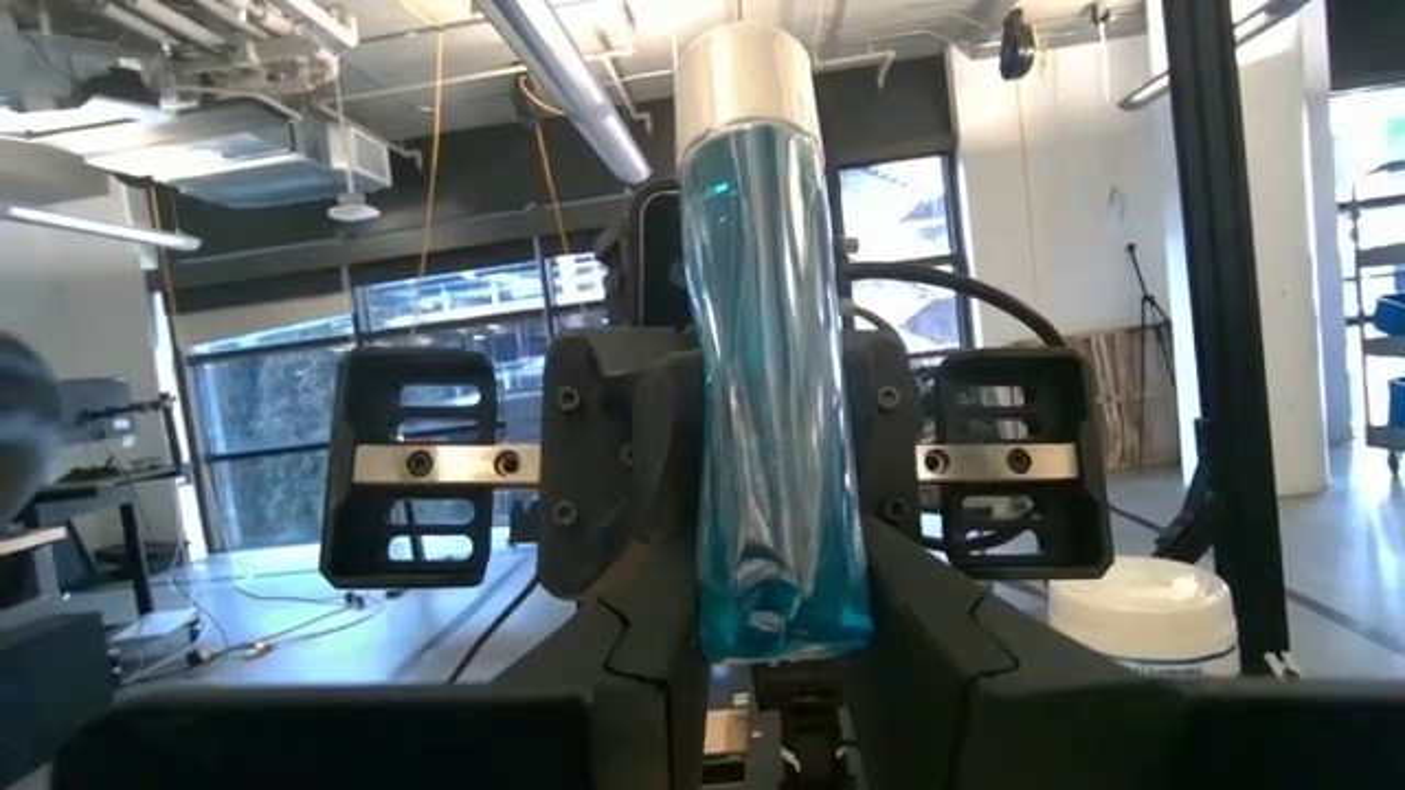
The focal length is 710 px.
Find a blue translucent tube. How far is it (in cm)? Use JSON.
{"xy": [782, 578], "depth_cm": 7.7}
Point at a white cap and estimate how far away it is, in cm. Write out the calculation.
Location: (743, 80)
Endpoints: (674, 97), (810, 75)
Span in pixels = √((810 - 674)² + (97 - 75)²) = 138 px
Actual span ≈ 2.0 cm
Distance from the camera = focal length × actual span / span in pixels = 710 × 2.0 / 138 = 10.3 cm
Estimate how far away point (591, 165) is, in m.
4.92
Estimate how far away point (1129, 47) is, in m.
4.56
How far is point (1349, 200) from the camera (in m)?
4.03
